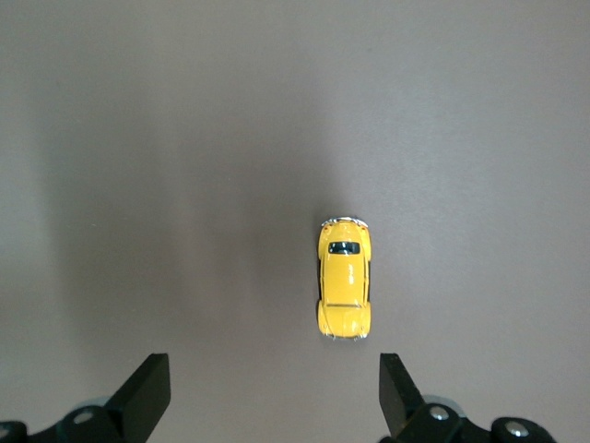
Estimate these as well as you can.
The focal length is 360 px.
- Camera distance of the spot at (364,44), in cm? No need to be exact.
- about 31 cm
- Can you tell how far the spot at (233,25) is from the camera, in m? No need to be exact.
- about 0.32 m
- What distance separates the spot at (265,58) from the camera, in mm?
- about 324 mm
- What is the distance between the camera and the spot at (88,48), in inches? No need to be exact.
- about 14 in
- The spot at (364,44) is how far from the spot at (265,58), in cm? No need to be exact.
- about 9 cm
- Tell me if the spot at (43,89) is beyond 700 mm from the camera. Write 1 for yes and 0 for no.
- 0
